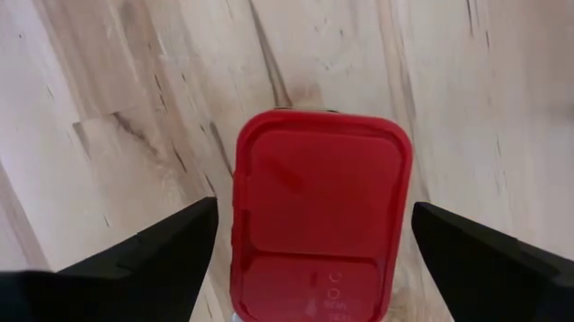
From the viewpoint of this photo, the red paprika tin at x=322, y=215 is 8 cm away.
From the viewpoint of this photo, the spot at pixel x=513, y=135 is 16 cm away.
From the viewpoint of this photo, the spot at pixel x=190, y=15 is 15 cm away.
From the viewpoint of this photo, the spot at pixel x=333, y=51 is 15 cm away.
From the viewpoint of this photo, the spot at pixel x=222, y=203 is 17 cm away.
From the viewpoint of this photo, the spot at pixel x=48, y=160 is 16 cm away.
